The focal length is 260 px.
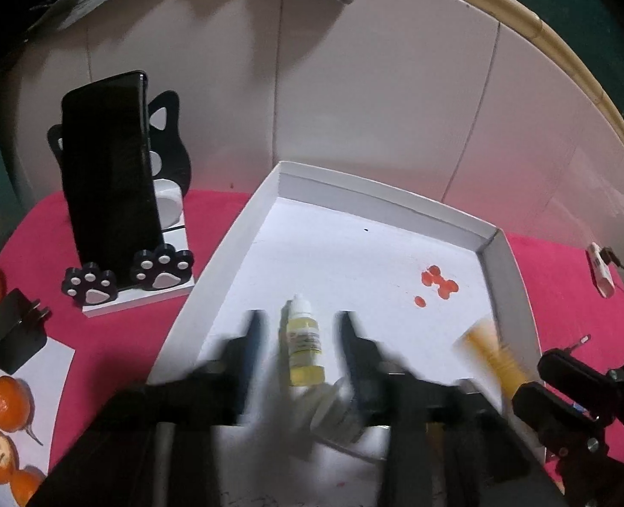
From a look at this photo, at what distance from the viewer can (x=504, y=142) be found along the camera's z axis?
0.22 metres

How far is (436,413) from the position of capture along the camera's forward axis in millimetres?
62

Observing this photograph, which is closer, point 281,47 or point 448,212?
point 281,47

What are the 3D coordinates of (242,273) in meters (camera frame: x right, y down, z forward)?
(-0.054, 0.015, 0.200)

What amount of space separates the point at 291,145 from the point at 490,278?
246 mm

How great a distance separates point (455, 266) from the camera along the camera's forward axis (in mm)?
241

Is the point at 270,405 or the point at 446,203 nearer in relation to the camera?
the point at 270,405

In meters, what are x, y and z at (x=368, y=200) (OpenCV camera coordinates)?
(0.056, -0.053, 0.255)

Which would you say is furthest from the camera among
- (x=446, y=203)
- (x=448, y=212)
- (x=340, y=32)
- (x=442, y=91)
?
(x=446, y=203)

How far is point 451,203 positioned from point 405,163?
8.6 centimetres

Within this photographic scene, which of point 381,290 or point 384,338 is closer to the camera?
point 384,338

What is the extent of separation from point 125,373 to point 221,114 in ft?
0.74

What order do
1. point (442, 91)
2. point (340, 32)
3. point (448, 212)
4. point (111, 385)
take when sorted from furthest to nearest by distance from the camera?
point (448, 212) > point (442, 91) > point (340, 32) > point (111, 385)

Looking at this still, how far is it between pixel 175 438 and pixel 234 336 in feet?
0.40

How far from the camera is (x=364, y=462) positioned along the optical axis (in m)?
0.12

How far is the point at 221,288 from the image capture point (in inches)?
6.88

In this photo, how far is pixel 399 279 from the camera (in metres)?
0.22

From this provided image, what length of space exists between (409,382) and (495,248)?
24.3cm

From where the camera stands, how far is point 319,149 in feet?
0.78

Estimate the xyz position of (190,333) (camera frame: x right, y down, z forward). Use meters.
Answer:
(-0.071, 0.047, 0.138)

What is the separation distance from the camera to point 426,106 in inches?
7.94

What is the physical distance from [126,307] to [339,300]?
165 millimetres

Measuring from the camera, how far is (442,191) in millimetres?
269
